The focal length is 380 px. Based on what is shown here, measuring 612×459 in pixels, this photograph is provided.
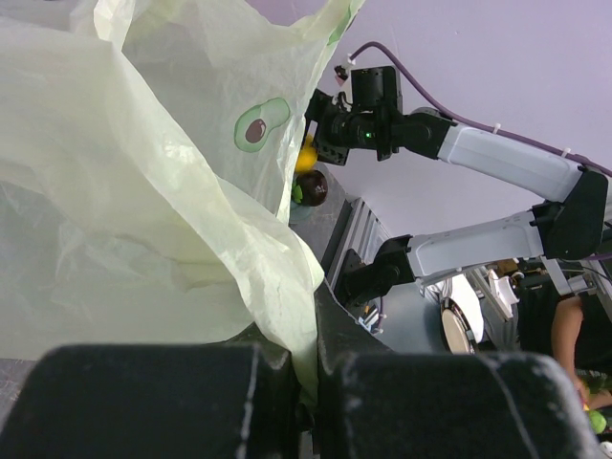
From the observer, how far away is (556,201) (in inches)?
19.98

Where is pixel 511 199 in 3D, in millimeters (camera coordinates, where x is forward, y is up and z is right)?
(841, 72, 451)

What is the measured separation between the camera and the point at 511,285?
4.979 ft

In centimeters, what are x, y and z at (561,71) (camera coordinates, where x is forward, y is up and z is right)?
(64.9, 28.1, 43.9)

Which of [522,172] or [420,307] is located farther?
[420,307]

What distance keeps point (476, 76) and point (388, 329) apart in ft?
1.73

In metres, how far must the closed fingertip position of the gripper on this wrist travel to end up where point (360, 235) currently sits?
0.73

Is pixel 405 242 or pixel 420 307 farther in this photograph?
pixel 420 307

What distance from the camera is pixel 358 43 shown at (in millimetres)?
738

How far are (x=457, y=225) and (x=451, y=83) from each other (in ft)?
1.16

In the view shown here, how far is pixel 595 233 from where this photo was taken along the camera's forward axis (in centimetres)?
48.2

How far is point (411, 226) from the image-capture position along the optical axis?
970 millimetres

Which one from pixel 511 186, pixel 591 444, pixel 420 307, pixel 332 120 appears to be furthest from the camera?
pixel 420 307

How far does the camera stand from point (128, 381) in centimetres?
3.2

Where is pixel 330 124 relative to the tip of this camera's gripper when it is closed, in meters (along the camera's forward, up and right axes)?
(0.461, 0.192, 0.033)

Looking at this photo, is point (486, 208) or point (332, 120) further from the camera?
point (486, 208)

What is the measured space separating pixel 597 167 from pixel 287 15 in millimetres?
618

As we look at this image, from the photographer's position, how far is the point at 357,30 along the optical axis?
0.72 metres

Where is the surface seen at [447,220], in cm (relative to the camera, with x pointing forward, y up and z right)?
(92.7, 2.7, 33.6)

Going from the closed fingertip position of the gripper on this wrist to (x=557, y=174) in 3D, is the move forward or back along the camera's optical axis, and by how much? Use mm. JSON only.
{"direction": "forward", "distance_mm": 341}

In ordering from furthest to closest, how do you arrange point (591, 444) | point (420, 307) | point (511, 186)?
point (420, 307) > point (511, 186) > point (591, 444)

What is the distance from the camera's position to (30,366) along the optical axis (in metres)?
0.30

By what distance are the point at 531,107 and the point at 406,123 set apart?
343mm

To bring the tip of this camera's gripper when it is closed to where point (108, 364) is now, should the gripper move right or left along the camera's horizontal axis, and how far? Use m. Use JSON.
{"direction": "left", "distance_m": 0.017}

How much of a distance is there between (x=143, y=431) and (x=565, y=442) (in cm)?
3.3

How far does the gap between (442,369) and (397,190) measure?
0.91m

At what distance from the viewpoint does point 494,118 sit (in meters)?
0.73
